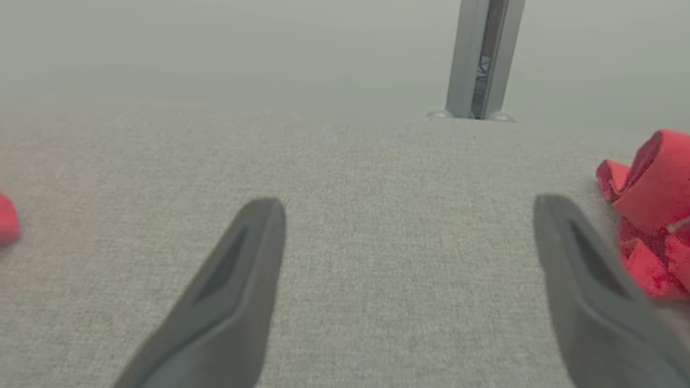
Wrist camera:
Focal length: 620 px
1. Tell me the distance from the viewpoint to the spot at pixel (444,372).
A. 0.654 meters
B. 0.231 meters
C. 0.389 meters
B
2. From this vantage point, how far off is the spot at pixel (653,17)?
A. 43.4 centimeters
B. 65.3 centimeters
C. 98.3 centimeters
B
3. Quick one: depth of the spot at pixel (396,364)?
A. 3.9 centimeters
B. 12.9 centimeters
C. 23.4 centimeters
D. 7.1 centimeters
C
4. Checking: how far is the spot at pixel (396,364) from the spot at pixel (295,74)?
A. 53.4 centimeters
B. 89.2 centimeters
A
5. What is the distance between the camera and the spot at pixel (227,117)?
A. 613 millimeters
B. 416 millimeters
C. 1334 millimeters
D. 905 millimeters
B
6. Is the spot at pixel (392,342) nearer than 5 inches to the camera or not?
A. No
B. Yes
A
